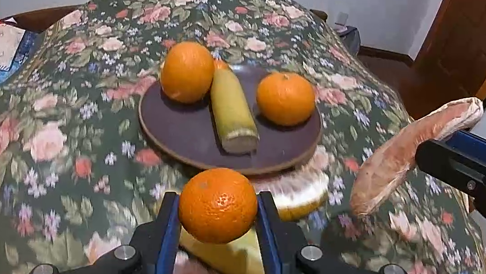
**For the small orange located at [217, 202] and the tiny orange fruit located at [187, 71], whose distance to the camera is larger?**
The tiny orange fruit

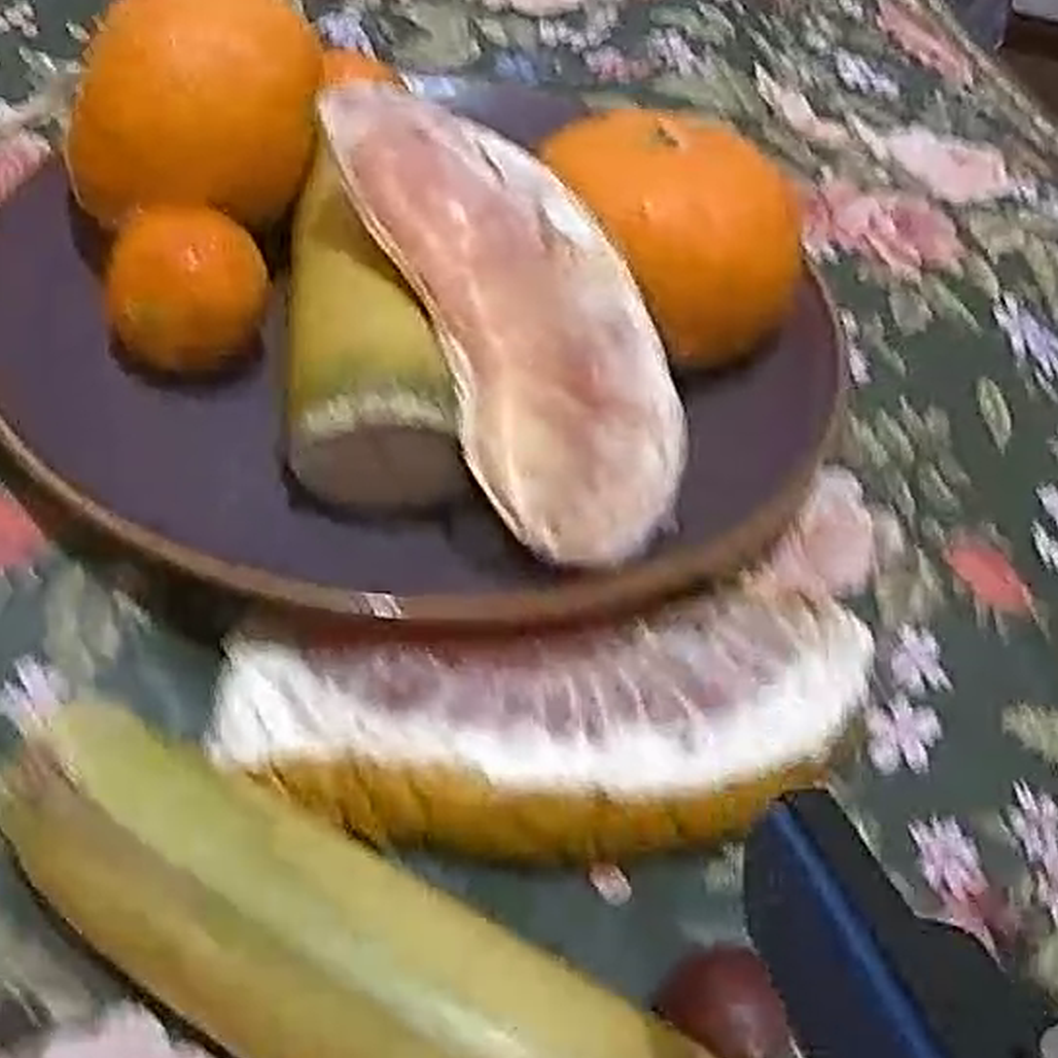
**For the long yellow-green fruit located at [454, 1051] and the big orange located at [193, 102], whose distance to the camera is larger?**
The big orange

